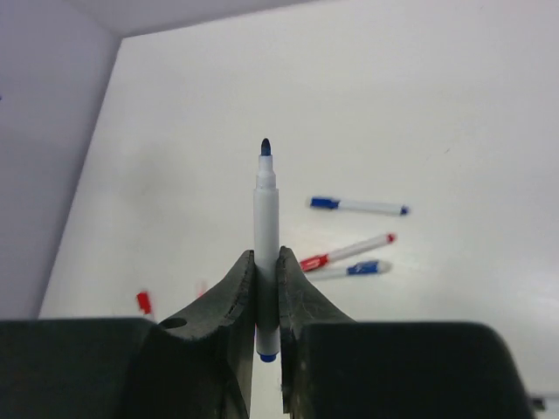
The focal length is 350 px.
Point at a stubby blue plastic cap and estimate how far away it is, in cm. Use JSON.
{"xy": [268, 357], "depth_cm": 4.6}
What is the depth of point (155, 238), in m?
0.523
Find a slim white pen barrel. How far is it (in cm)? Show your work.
Pixel: (363, 246)
Edge pixels: (329, 258), (388, 238)
Size in the image = √((388 − 329)² + (258 − 238)²) = 62 px
True size ≈ 6.5 cm
Distance = focal length × true size ÷ size in the image = 350 × 6.5 ÷ 62 = 36.7 cm
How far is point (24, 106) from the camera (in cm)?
58.4
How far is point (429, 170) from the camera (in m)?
0.339
